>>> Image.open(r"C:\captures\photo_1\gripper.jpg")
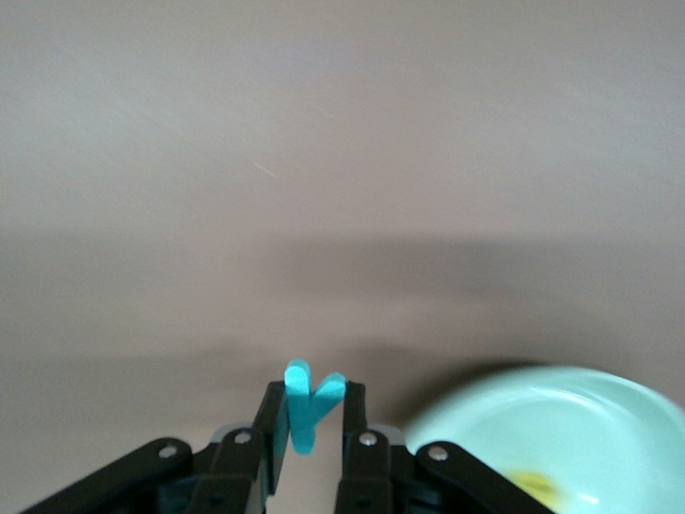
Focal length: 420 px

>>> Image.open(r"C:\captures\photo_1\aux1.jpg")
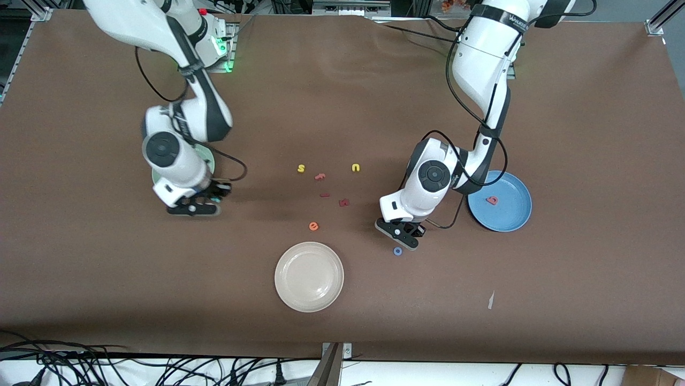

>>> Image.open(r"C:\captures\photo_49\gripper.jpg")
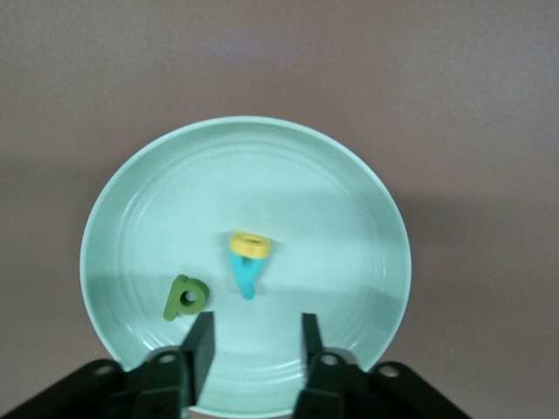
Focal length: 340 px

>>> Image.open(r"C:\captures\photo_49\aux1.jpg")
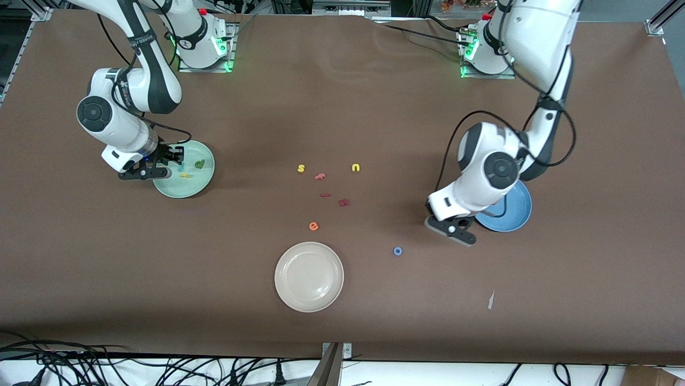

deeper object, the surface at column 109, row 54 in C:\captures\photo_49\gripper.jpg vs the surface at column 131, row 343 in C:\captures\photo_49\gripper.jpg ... the surface at column 131, row 343 in C:\captures\photo_49\gripper.jpg
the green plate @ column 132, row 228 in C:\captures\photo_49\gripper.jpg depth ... 20.6 centimetres
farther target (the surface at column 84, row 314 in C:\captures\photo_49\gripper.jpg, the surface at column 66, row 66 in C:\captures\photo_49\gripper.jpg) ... the surface at column 84, row 314 in C:\captures\photo_49\gripper.jpg
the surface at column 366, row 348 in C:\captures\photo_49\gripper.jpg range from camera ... 22.4 centimetres
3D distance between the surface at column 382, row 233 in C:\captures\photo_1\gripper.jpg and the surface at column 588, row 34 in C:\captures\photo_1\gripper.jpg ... 14.3 centimetres
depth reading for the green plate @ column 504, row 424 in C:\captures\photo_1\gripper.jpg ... 22.9 centimetres
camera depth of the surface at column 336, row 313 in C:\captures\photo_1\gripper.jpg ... 22.0 centimetres
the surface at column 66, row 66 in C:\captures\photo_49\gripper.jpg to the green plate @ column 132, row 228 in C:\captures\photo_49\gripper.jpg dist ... 10.0 centimetres
